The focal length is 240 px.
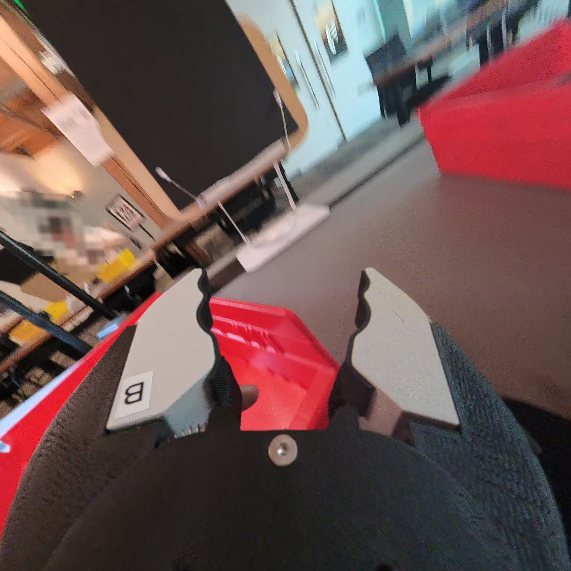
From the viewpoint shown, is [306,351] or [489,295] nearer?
[306,351]

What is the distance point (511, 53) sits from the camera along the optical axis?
33.6 centimetres

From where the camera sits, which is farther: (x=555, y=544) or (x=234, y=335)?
(x=234, y=335)

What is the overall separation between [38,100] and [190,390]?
21.422 ft

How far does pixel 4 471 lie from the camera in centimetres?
24.2

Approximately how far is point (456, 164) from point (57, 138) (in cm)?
736.6

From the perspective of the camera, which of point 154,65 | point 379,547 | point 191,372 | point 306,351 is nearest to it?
point 379,547

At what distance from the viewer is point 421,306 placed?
225mm

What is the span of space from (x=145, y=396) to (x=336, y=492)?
0.051m

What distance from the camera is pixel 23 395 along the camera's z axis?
229.1 cm

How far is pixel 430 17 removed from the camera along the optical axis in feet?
12.892

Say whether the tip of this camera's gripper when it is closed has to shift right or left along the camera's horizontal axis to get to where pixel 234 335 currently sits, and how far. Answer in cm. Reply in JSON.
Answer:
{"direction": "left", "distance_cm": 5.0}

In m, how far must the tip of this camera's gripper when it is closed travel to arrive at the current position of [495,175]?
0.335

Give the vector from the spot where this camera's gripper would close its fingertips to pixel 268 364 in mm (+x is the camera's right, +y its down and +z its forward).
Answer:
(-15, 84, 82)

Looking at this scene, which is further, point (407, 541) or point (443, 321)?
point (443, 321)

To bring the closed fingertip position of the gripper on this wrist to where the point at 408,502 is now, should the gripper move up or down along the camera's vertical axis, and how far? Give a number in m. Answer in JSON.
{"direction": "down", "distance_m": 0.048}

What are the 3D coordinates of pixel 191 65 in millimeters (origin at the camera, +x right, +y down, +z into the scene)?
(-166, -388, 422)

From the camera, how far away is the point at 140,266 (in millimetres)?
1552

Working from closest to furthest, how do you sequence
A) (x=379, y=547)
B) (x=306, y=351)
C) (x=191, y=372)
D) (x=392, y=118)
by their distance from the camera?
(x=379, y=547) < (x=191, y=372) < (x=306, y=351) < (x=392, y=118)

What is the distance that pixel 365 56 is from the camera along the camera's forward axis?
2399mm

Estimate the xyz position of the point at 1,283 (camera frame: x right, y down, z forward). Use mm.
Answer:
(-3207, -22, 2703)

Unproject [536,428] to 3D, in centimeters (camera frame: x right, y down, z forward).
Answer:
(12.4, 7.1, 11.8)

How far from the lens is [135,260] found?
72.22 inches

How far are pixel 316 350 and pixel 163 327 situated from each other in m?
0.101

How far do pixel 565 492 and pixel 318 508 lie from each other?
134mm

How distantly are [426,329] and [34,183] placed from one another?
21.803 ft

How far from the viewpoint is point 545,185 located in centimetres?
25.6
